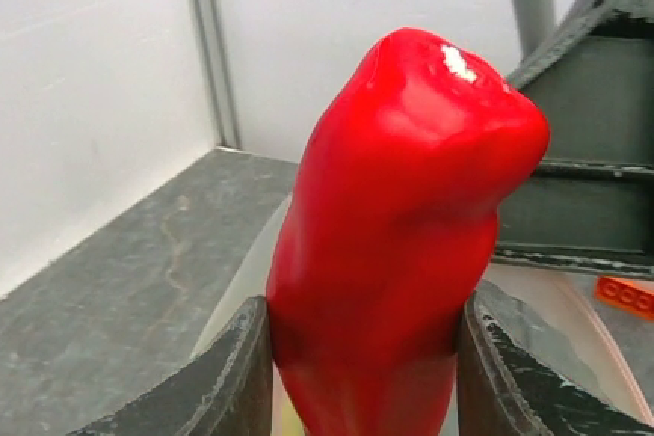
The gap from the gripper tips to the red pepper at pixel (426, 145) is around 0.06 meters.
